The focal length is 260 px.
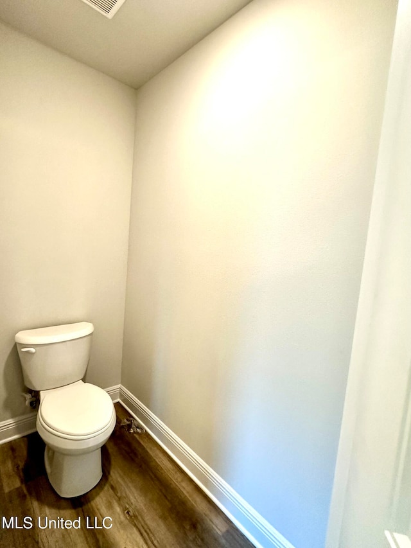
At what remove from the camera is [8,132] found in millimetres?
1423

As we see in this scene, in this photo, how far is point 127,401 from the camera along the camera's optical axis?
2.02 metres

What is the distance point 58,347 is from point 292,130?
5.44ft

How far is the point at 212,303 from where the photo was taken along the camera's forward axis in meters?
1.33

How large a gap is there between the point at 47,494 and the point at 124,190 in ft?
6.08

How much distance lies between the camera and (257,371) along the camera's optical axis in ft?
3.76

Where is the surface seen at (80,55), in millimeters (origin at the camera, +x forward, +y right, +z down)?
(1561, -757, -1323)

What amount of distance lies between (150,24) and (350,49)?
40.1 inches

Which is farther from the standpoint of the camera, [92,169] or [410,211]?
[92,169]

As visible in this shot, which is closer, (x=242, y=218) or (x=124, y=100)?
(x=242, y=218)

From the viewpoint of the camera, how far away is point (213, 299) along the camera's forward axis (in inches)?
52.4

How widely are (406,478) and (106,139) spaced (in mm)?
2110

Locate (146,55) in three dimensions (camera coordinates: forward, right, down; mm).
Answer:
(1517, -350, -1285)

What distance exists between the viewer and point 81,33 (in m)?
1.39

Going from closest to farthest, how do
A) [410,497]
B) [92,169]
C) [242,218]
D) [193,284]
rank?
[410,497], [242,218], [193,284], [92,169]

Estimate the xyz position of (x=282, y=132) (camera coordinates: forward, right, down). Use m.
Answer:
(1.03, 0.31, -0.57)

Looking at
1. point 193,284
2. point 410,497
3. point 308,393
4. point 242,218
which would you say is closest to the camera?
point 410,497

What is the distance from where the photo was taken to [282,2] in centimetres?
103

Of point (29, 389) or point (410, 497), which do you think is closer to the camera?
point (410, 497)

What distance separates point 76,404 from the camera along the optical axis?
1401 mm

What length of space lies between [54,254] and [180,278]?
0.85 meters

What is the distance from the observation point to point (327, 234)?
0.92 m

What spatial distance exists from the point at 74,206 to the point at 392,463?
1.89m
